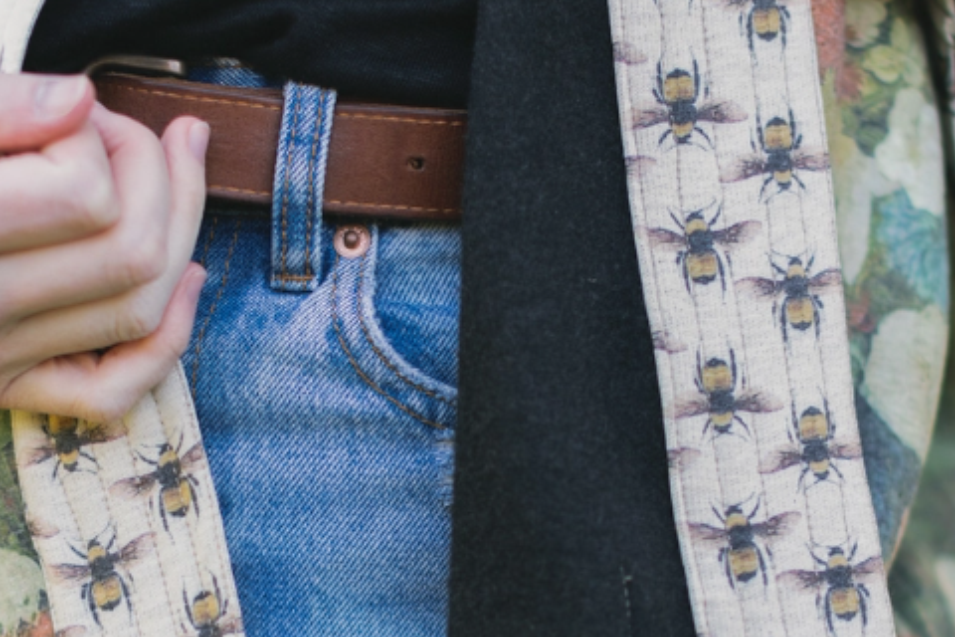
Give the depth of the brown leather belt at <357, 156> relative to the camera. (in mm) 957 mm
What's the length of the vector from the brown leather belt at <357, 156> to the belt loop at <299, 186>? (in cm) 2.0 cm
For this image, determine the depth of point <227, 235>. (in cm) 97.0 cm
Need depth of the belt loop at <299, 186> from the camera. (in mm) 952 mm
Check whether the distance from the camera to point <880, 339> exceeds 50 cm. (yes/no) Yes
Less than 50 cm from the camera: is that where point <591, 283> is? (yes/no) No
